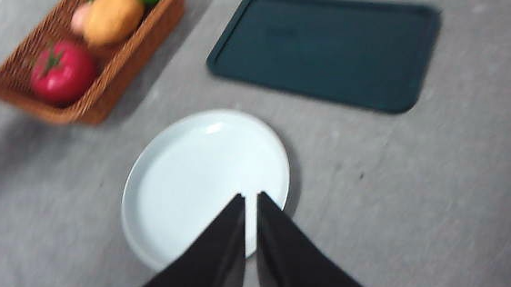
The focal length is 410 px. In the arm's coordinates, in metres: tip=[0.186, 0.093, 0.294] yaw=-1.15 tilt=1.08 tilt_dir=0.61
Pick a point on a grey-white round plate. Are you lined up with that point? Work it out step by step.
Grey-white round plate: pixel (206, 182)
Where the gripper would land, going straight down: below the picture
Gap right in the picture ≈ -0.135 m
Gap up in the picture ≈ 0.163 m
Picture right, in the arm's axes = (cos(yaw), sin(yaw)) = (cos(-1.15), sin(-1.15)) = (0.408, -0.913)
Picture up, in the arm's axes = (-sin(yaw), cos(yaw)) = (0.913, 0.408)
Move = gap right × picture right + gap up × picture up = -0.135 × (0.408, -0.913) + 0.163 × (0.913, 0.408) = (0.094, 0.190) m
Target = tip + move = (0.186, 0.093) + (0.094, 0.190) = (0.280, 0.283) m
Distance to move = √(0.094² + 0.190²) = 0.212 m
Lined up (within 0.02 m)? 0.212 ≥ 0.02, so no
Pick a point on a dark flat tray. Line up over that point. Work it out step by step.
Dark flat tray: pixel (328, 50)
Where the gripper would land, going straight down: below the picture
Gap right in the picture ≈ 0.018 m
Gap up in the picture ≈ 0.319 m
Picture right, in the arm's axes = (cos(yaw), sin(yaw)) = (cos(-1.15), sin(-1.15)) = (0.408, -0.913)
Picture up, in the arm's axes = (-sin(yaw), cos(yaw)) = (0.913, 0.408)
Move = gap right × picture right + gap up × picture up = 0.018 × (0.408, -0.913) + 0.319 × (0.913, 0.408) = (0.299, 0.114) m
Target = tip + move = (0.186, 0.093) + (0.299, 0.114) = (0.485, 0.207) m
Distance to move = √(0.299² + 0.114²) = 0.320 m
Lined up to begin with (within 0.02 m)? 0.320 ≥ 0.02, so no
